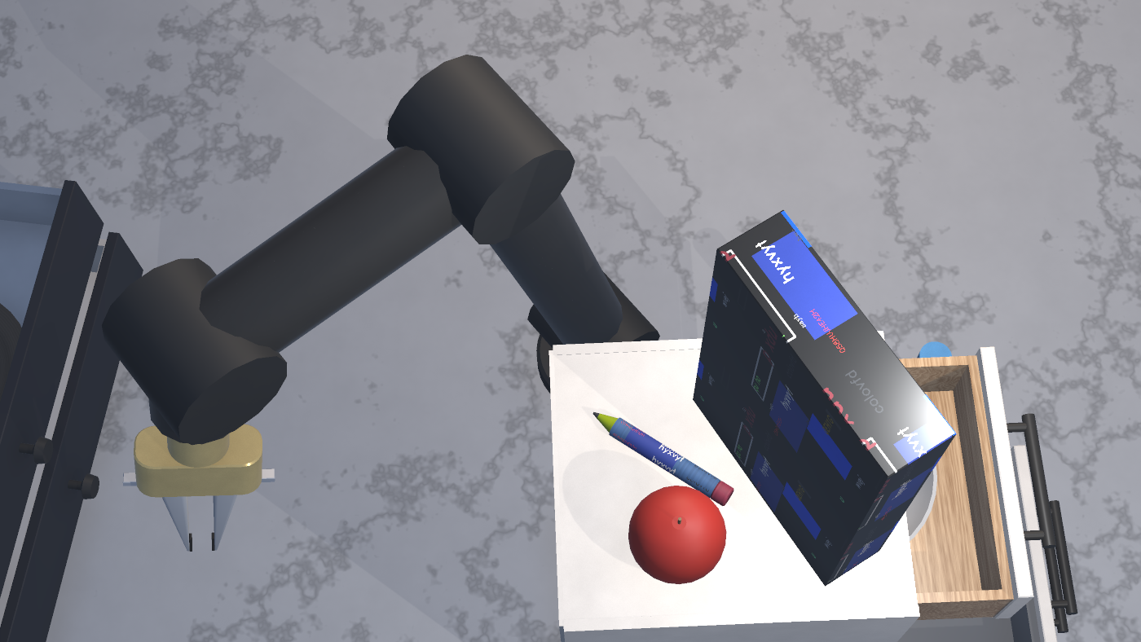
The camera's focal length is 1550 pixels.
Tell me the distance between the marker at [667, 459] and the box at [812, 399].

0.8ft.

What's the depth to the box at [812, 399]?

3.2ft.

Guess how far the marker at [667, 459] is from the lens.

4.0ft.

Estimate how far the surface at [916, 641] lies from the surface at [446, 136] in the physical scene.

2.4ft.

